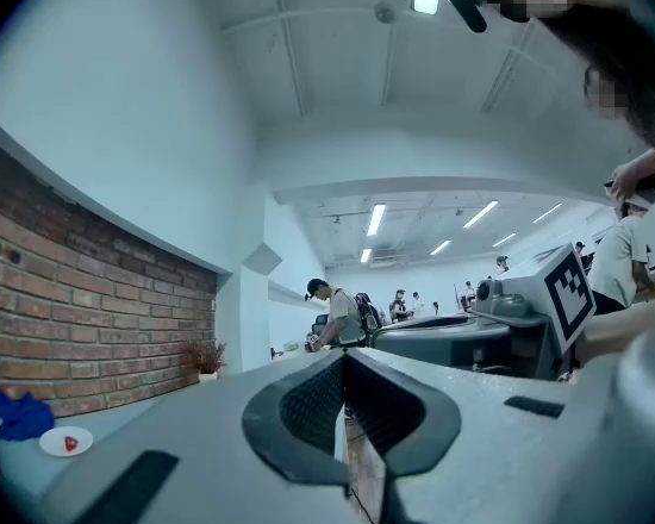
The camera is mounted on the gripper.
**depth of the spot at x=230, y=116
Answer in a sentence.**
The spot at x=230, y=116 sits 1.12 metres from the camera.

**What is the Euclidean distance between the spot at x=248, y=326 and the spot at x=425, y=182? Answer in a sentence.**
Measured point to point, the spot at x=248, y=326 and the spot at x=425, y=182 are 1.88 metres apart.

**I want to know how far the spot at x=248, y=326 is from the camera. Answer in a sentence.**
The spot at x=248, y=326 lies at roughly 1.15 metres from the camera.

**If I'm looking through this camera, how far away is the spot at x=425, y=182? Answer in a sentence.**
In camera coordinates, the spot at x=425, y=182 has a depth of 1.44 metres.

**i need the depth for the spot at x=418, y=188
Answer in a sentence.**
The scene depth at the spot at x=418, y=188 is 1.52 metres.

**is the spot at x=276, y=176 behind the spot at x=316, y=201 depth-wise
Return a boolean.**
False

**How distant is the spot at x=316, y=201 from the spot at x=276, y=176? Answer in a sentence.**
Measured in 3D, the distance from the spot at x=276, y=176 to the spot at x=316, y=201 is 1.64 metres.

